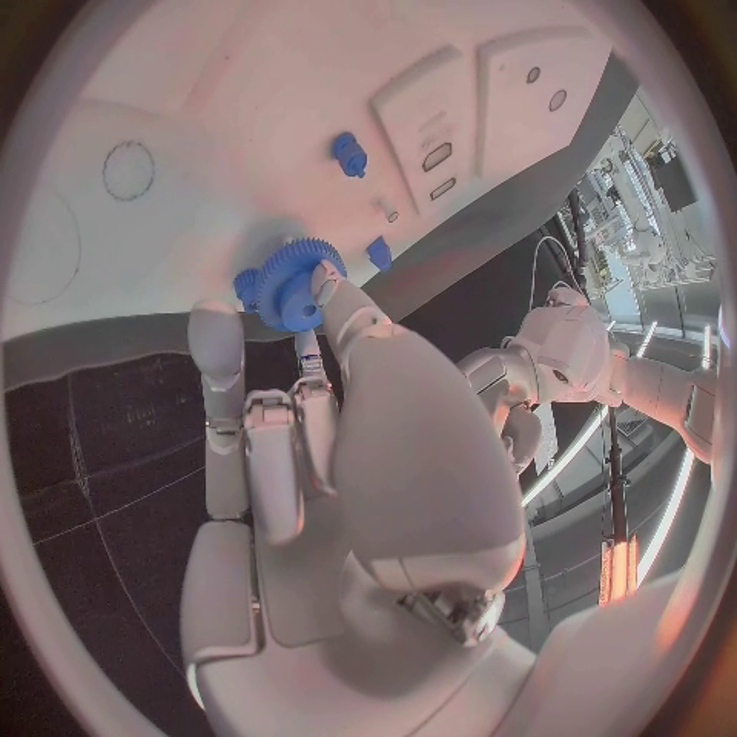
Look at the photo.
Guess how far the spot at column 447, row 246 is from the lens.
0.288 m
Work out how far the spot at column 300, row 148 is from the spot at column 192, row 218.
0.063 m
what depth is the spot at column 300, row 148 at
0.078 m
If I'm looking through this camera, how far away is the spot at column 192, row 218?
0.075 m
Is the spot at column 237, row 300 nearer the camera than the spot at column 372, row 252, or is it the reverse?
The spot at column 237, row 300
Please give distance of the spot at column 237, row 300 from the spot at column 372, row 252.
0.132 m
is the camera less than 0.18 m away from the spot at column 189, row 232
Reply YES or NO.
YES
